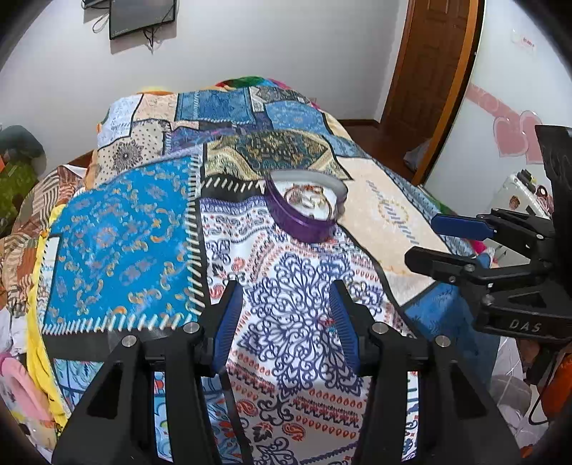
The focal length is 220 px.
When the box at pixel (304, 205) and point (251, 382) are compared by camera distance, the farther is the box at pixel (304, 205).
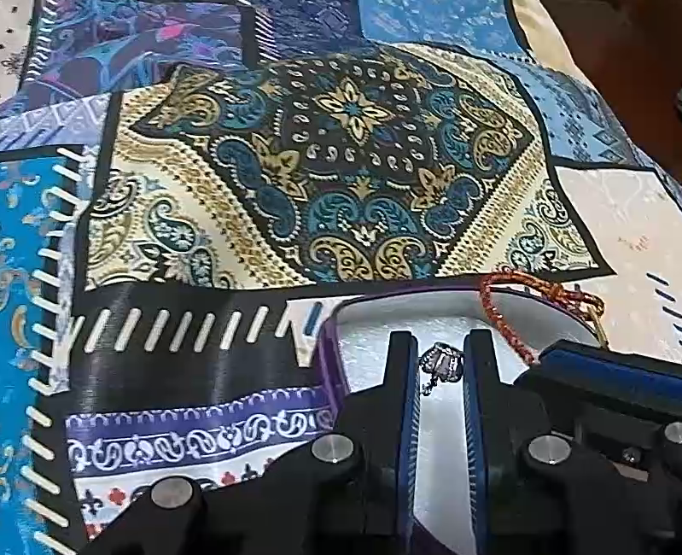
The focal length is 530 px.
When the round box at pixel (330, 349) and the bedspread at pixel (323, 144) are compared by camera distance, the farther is the bedspread.
